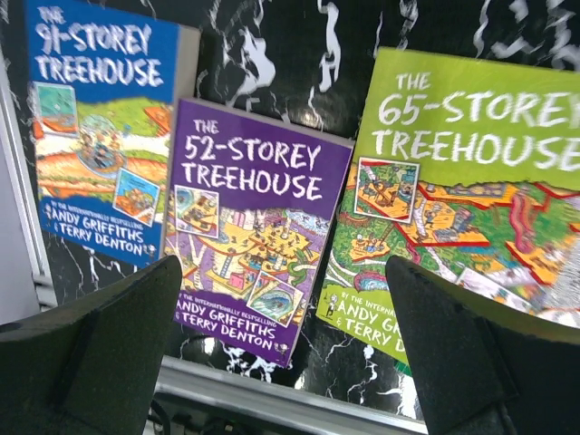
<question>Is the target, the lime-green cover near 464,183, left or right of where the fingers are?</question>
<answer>Right</answer>
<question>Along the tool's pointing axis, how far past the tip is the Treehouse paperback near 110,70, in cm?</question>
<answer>~17 cm</answer>
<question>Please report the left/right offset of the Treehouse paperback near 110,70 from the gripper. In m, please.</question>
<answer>0.13 m left</answer>
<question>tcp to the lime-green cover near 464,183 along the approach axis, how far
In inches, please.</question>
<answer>~3 in</answer>
